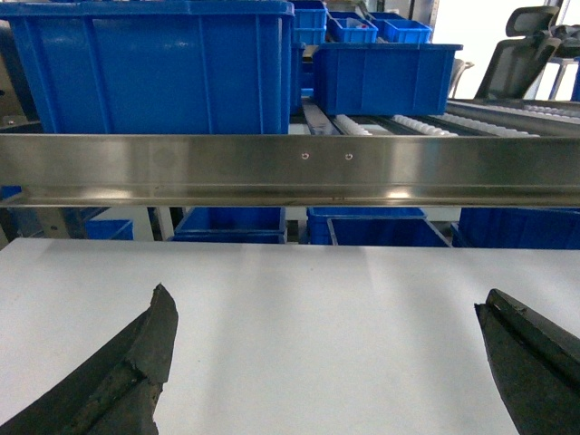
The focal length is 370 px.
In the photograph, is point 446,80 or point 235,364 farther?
point 446,80

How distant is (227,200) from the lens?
50.9cm

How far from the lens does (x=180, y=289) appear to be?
0.491 metres

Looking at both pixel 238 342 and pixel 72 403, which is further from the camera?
pixel 238 342

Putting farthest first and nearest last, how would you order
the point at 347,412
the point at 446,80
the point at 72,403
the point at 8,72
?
the point at 446,80, the point at 8,72, the point at 347,412, the point at 72,403

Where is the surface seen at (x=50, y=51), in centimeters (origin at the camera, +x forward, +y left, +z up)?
(43.8, 30.1, 21.0)

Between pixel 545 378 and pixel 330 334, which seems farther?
pixel 330 334

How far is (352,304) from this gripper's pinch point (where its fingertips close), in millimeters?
386

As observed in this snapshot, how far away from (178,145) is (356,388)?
35.5 cm

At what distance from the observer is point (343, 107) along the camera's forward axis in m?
0.950

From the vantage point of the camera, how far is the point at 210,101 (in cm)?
45.7

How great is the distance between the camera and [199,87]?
449mm

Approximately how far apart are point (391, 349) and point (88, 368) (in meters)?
0.383

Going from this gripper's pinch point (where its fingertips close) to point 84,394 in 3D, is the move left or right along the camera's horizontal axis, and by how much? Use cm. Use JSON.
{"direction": "left", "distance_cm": 5.1}

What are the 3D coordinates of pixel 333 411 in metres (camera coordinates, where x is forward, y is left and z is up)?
(0.347, -0.031, -0.178)

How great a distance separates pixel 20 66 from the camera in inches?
21.91

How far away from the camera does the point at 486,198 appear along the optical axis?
1.747 feet

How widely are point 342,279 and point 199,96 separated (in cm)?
30.5

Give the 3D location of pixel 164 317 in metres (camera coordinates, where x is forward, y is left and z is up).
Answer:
(0.095, 0.035, -0.024)

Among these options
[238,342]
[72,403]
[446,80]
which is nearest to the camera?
[72,403]

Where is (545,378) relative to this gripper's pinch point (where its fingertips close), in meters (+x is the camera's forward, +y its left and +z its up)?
(-0.027, -0.041, -0.008)

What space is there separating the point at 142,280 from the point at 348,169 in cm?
32.1

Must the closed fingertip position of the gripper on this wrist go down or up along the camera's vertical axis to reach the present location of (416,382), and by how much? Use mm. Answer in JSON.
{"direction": "down", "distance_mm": 140}

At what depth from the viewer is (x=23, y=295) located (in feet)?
1.567

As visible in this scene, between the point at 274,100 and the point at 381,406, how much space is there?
36.9 cm

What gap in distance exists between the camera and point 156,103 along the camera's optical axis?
1.509 feet

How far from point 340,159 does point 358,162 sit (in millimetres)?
25
